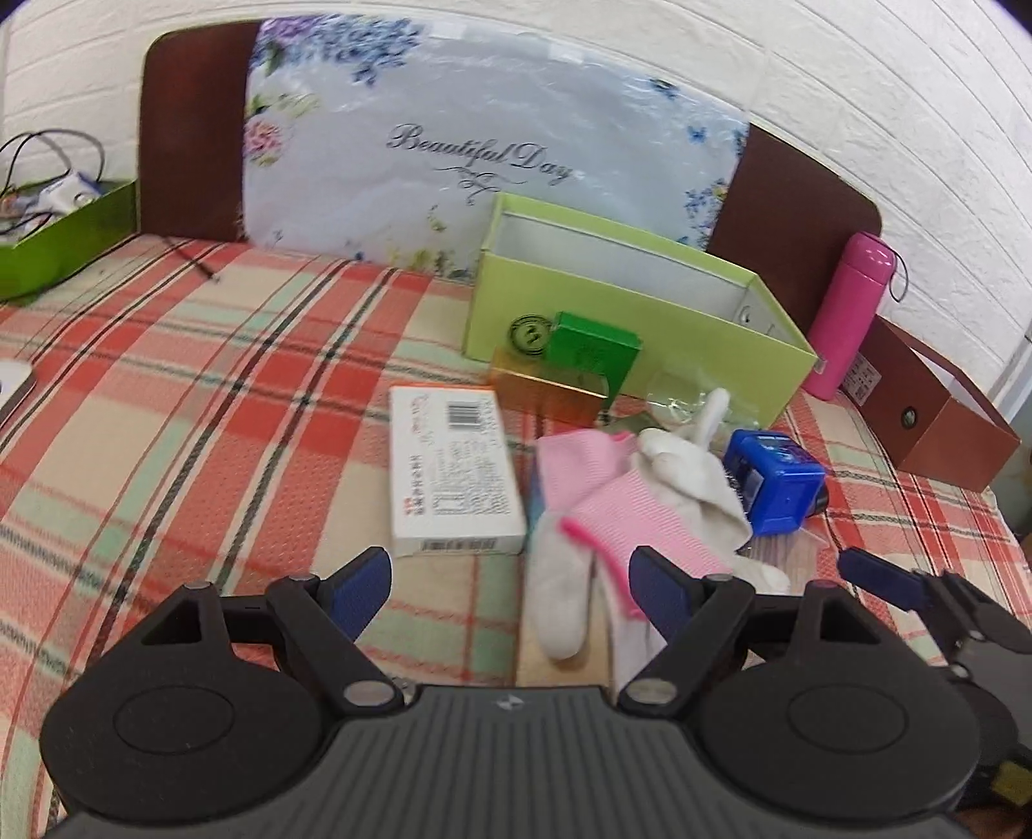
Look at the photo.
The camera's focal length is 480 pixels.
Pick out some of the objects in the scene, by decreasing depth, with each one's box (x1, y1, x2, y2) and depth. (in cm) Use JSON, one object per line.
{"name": "pink bottle", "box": [802, 232, 897, 400], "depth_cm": 37.7}
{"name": "white floral plastic sheet", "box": [244, 15, 748, 279], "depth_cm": 37.6}
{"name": "clear plastic container", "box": [646, 367, 760, 456], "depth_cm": 36.2}
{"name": "green small box", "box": [544, 312, 641, 407], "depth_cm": 31.7}
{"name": "light green box", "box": [464, 194, 816, 426], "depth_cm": 31.3}
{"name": "blue box", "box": [724, 430, 826, 536], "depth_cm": 26.4}
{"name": "white box", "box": [390, 385, 526, 556], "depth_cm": 24.5}
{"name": "pink and white cloth", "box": [526, 429, 770, 685], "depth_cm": 22.3}
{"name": "brown box", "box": [515, 578, 613, 692], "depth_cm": 17.8}

